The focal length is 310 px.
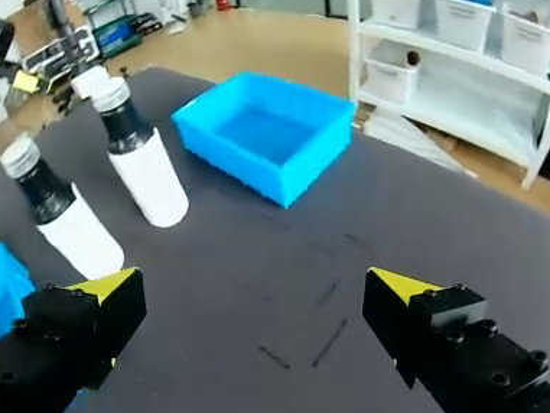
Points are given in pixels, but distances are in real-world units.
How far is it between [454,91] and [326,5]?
91.89 inches

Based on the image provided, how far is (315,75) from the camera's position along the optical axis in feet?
7.16

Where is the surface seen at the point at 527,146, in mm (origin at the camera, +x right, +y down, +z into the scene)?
(1345, -261, 1186)

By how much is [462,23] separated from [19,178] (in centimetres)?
146.6

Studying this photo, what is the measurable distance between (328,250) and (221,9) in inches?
182.11

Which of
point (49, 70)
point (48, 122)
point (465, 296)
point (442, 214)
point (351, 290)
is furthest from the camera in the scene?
point (49, 70)

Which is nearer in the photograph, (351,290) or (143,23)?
(351,290)

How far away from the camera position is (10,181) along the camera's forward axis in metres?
0.49

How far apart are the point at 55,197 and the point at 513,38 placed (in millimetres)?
1489

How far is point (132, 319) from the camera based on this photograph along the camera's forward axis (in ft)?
0.31

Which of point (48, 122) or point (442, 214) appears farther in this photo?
point (48, 122)

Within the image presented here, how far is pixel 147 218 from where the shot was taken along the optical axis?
0.38 m

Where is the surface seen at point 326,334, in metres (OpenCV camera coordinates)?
(0.051, 0.128, 0.283)

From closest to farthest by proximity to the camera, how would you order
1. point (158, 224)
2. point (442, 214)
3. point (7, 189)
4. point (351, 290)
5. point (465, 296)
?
point (465, 296) → point (351, 290) → point (442, 214) → point (158, 224) → point (7, 189)

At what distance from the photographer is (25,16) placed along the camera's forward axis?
7.159 ft

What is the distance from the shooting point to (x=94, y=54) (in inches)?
113.26

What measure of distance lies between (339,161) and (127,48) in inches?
157.23

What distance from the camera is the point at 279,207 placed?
1.289 feet

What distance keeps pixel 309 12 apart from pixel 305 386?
398.7cm

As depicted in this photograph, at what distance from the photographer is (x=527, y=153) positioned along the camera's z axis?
3.796ft

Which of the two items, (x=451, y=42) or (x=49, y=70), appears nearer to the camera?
(x=451, y=42)

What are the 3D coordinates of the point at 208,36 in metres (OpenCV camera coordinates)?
(-0.765, -1.934, 3.063)

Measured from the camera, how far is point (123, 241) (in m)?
0.38
